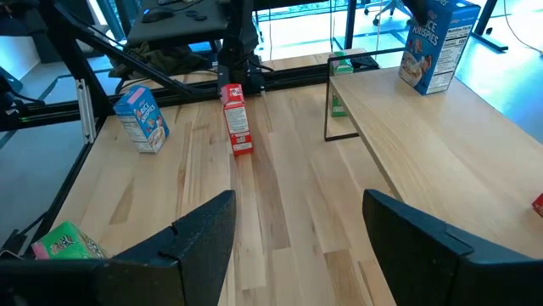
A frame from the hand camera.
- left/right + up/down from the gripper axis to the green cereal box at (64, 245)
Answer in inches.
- Left by 9.9 in, down by 5.9 in.
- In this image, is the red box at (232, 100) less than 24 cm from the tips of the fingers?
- No.
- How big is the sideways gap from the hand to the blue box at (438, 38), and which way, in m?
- Right by 0.206 m.
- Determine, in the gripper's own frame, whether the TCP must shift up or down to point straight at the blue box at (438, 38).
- Up.
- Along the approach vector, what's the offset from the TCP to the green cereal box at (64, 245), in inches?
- Approx. 6.1 in.
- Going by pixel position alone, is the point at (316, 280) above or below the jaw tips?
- Below.
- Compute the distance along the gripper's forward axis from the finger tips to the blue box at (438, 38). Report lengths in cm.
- Approx. 30.4 cm.
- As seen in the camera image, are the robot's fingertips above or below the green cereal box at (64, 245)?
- Above.
